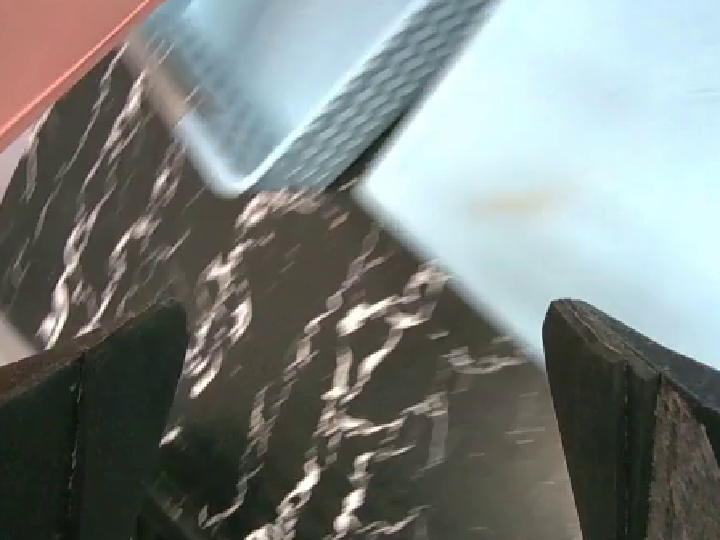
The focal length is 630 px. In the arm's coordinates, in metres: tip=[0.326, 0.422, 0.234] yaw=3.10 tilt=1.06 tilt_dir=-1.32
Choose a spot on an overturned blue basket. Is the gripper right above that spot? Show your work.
Overturned blue basket: pixel (687, 89)
Going straight down, the gripper lands at: (516, 309)
Offset right in the image: about 0.072 m
Offset up in the image: about 0.084 m
Image right, in the arm's axes = (cos(yaw), sin(yaw)) = (cos(3.10), sin(3.10)) = (-0.999, 0.042)
Image up, in the arm's axes = (-sin(yaw), cos(yaw)) = (-0.042, -0.999)
Move = offset right * image right + offset up * image up = 0.072 * (-0.999, 0.042) + 0.084 * (-0.042, -0.999) = (-0.075, -0.081) m
Target = tip + move = (0.326, 0.422) + (-0.075, -0.081) = (0.251, 0.341) m
Length of the move = sqrt((-0.075)^2 + (-0.081)^2) = 0.110 m
Lined up (within 0.02 m)? 0.110 >= 0.02, so no
